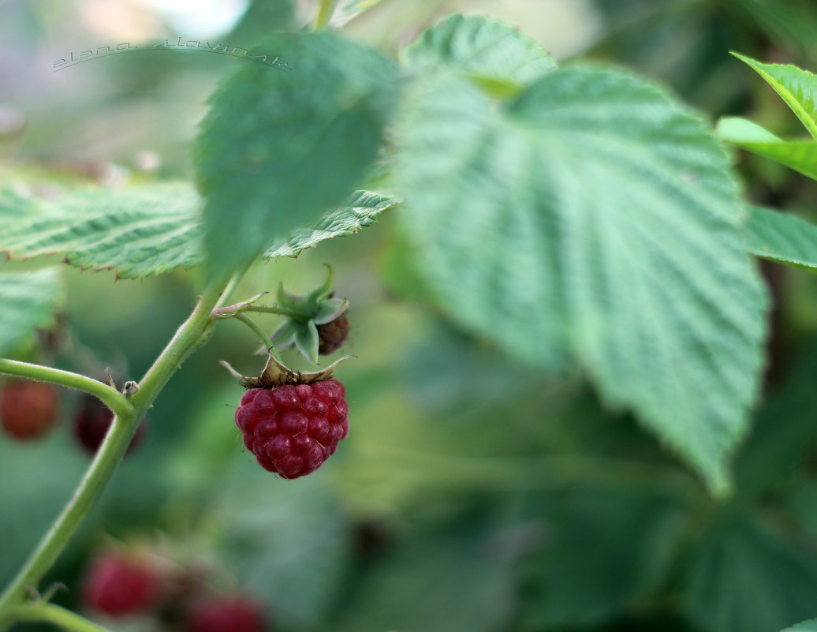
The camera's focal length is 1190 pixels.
<question>Tell me the distance between the ripe red raspberry at pixel (294,425) and the green plant stem at pixel (259,311). Measure in millimeters.</question>
<answer>26mm</answer>
<question>Set the gripper width for the ripe red raspberry at pixel (294,425): how wide is it? Measure in millimeters.</question>
<answer>18mm</answer>
